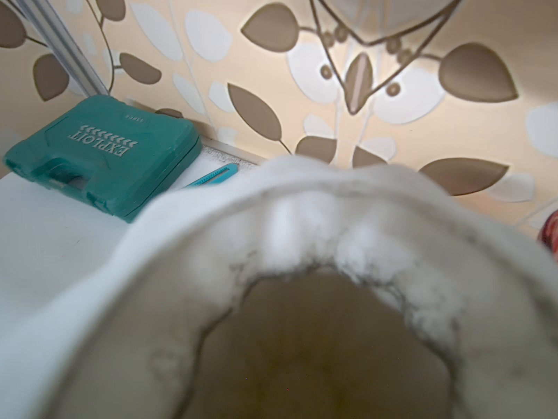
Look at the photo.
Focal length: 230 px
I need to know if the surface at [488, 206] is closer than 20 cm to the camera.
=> no
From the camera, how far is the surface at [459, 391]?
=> 5.5 cm, roughly.
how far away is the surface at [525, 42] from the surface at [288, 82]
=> About 26.2 cm.
